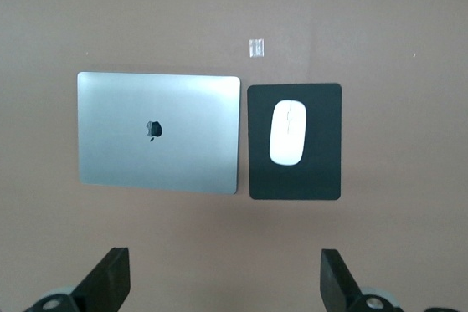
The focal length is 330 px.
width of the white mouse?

approximately 6 centimetres

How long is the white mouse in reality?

approximately 12 centimetres

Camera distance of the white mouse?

approximately 57 centimetres

